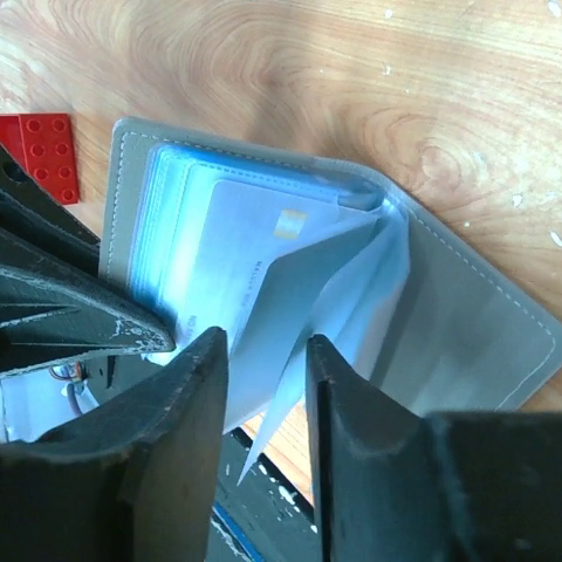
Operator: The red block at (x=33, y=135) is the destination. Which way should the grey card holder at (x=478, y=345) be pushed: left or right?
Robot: Left.
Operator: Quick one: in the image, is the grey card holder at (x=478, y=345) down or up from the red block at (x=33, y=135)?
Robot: Down.
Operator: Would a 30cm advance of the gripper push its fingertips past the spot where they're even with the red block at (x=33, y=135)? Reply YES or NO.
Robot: YES.
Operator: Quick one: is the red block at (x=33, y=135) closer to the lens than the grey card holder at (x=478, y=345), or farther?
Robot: Farther.
